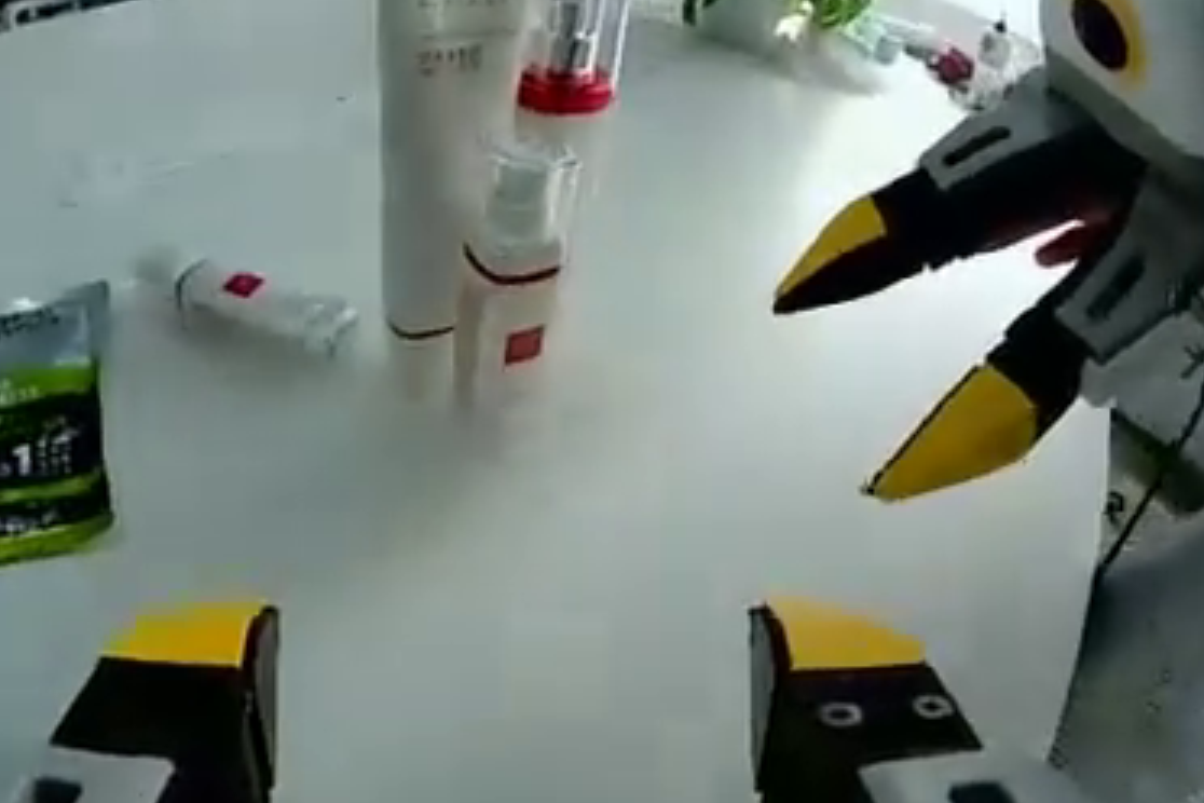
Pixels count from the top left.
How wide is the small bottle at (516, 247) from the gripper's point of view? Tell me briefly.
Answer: Approximately 3.1 cm.
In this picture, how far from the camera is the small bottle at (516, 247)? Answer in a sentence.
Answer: It's 21.3 cm away.
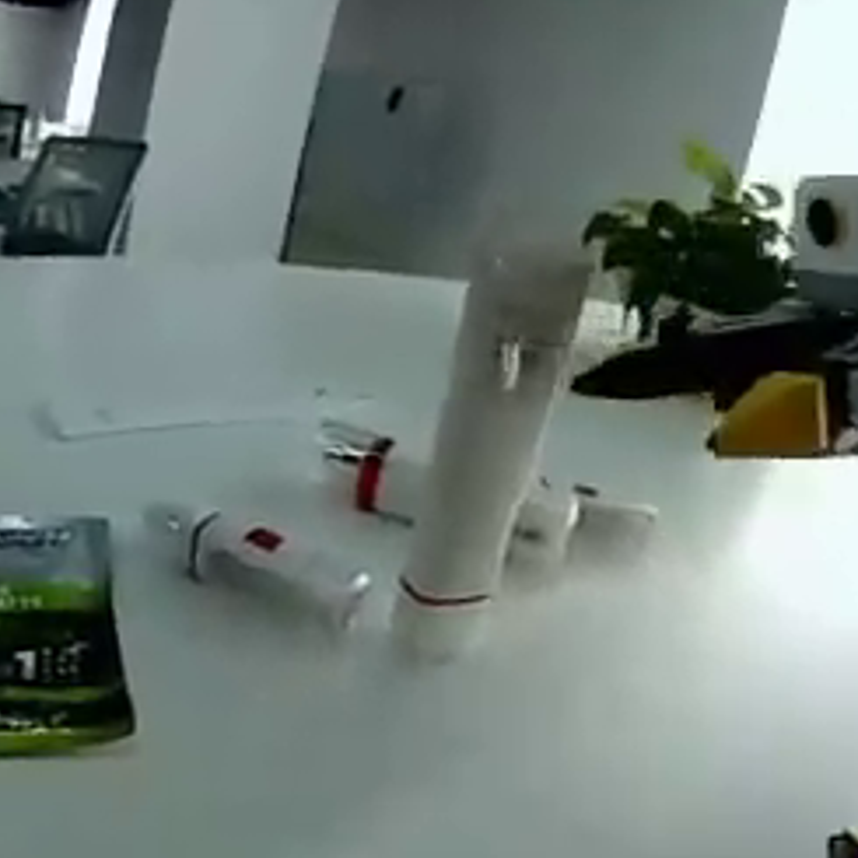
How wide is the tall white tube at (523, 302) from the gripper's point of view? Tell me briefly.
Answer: Approximately 4.2 cm.
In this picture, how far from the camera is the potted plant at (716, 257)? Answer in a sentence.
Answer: It's 92.5 cm away.
